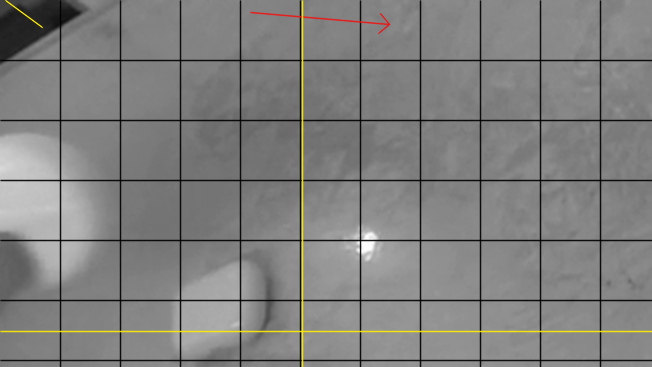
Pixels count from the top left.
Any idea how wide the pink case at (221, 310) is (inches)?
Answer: 1.7 in
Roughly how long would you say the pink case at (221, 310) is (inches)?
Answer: 2.3 in
